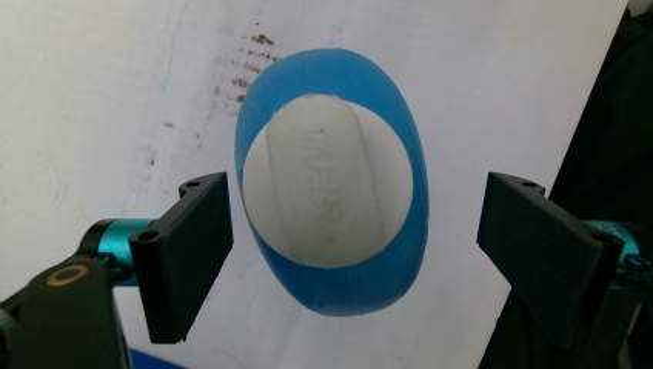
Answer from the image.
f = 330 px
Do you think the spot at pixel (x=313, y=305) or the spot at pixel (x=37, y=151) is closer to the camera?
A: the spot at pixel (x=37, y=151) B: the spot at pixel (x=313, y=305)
B
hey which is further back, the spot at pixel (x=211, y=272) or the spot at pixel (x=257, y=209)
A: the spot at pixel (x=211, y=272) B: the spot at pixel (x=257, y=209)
A
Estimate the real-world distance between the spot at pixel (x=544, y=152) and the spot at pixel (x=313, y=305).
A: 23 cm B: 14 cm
A
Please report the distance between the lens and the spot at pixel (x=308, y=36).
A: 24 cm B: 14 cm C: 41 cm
A
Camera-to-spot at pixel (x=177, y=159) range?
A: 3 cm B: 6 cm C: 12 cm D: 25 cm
D
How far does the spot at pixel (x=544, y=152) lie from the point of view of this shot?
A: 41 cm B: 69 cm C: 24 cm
C
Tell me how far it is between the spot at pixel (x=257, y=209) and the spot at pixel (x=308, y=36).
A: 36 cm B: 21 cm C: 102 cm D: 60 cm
B
